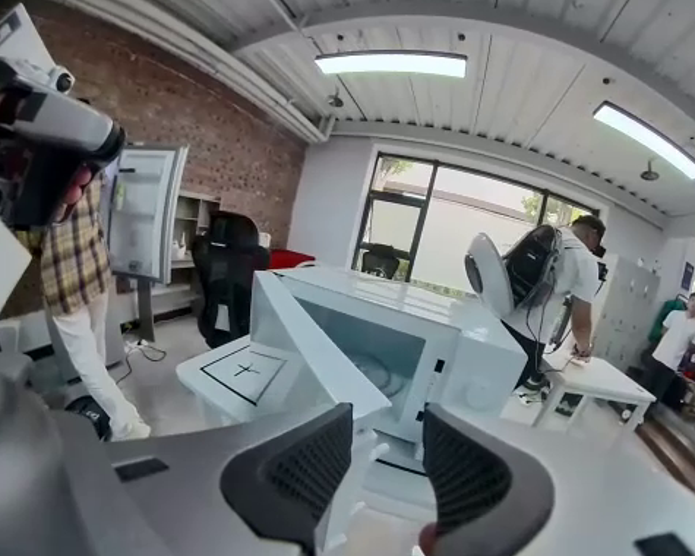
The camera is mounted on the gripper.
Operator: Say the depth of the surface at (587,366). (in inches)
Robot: Approx. 34.0 inches.
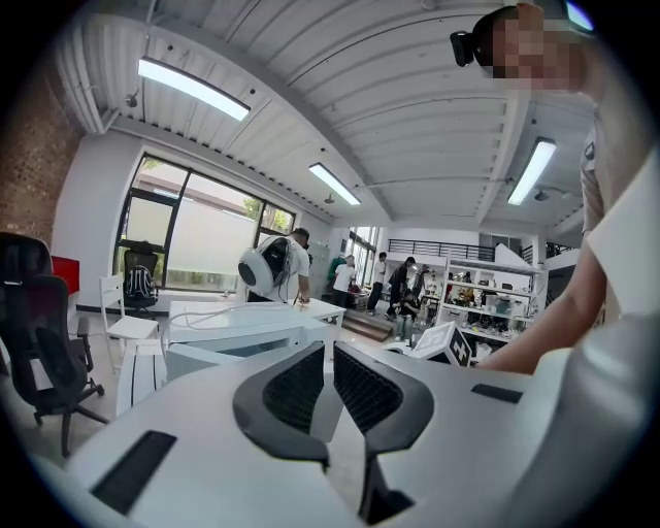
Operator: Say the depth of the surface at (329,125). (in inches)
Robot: Approx. 58.3 inches.
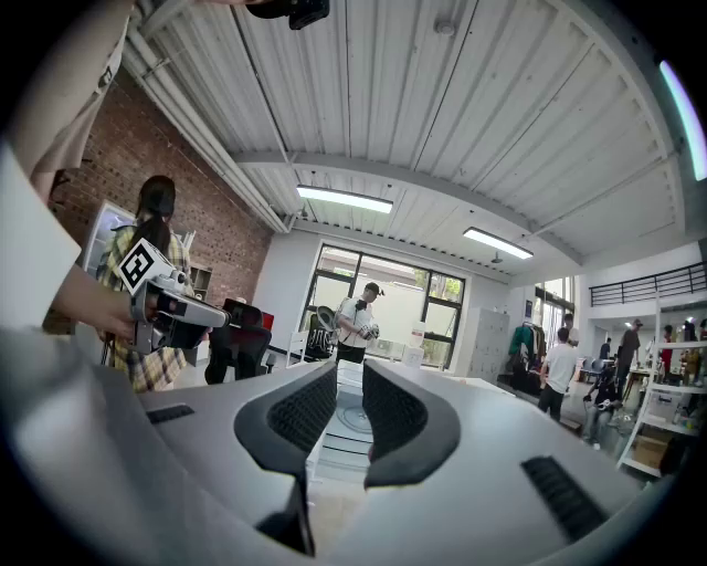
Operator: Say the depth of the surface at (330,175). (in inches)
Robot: Approx. 80.3 inches.
